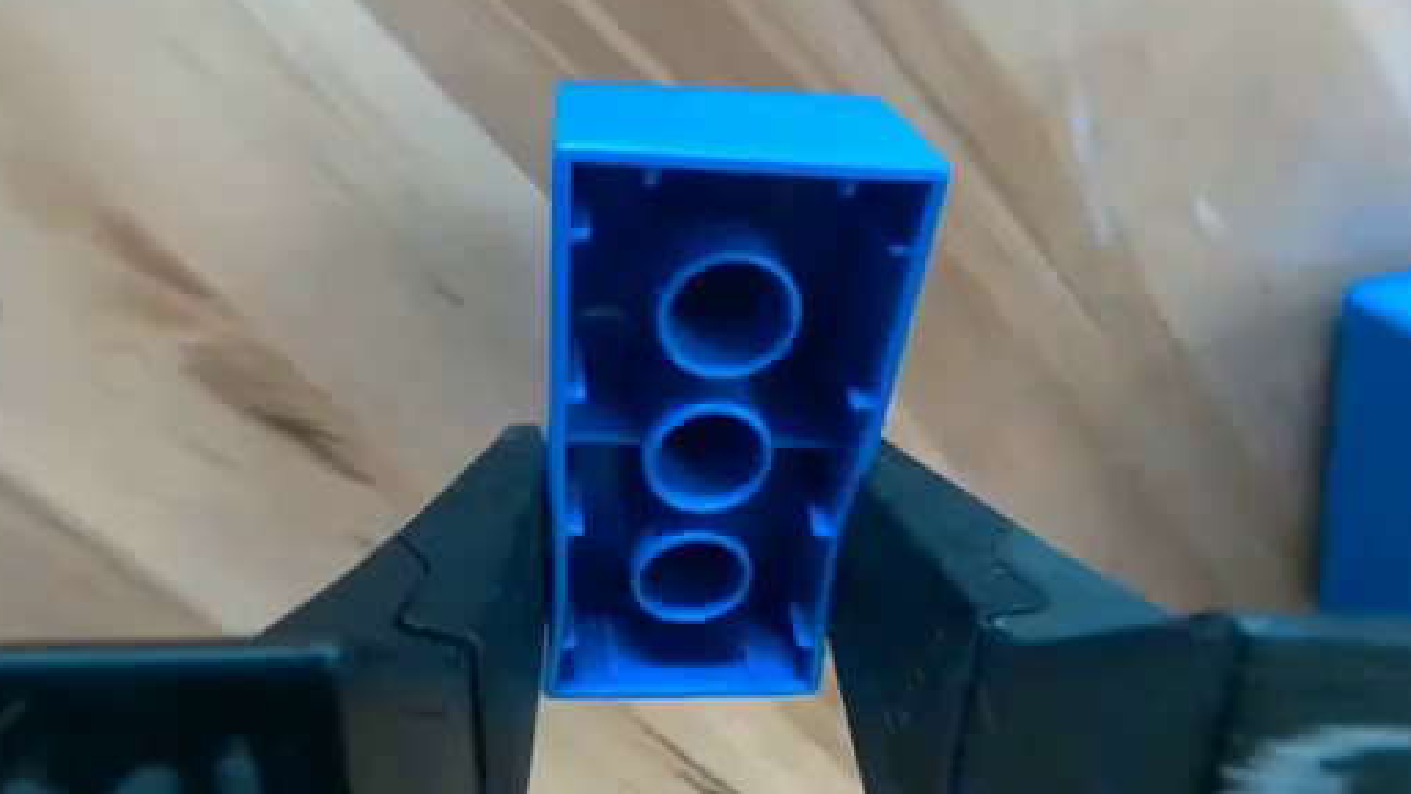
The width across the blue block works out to thirty-one millimetres.
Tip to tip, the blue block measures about sixty-five millimetres.
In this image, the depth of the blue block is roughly eighty-four millimetres.
